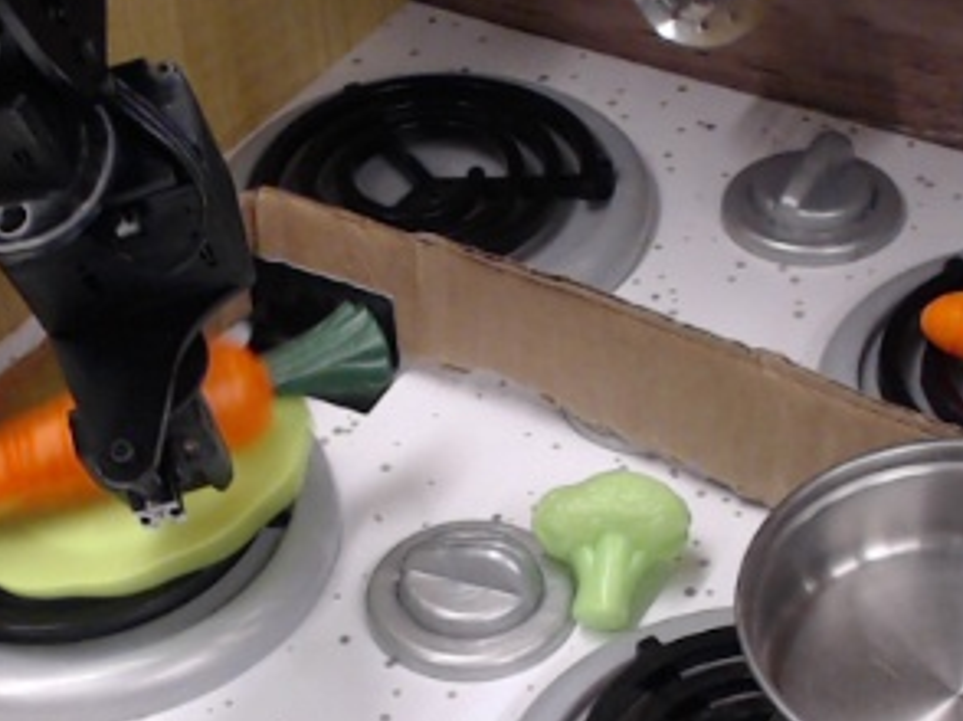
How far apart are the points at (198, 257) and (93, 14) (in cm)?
5.6
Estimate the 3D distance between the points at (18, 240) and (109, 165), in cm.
2.3
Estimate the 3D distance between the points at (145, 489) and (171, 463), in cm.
1.3
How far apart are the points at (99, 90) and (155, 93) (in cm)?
1.9
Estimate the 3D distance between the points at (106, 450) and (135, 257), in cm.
4.0
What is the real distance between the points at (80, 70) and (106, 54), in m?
0.020
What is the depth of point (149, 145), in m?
0.384
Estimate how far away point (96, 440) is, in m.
0.415
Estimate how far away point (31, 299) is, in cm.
40.9
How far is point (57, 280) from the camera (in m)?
0.404
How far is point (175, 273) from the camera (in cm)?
41.3
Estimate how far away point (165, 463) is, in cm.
43.1
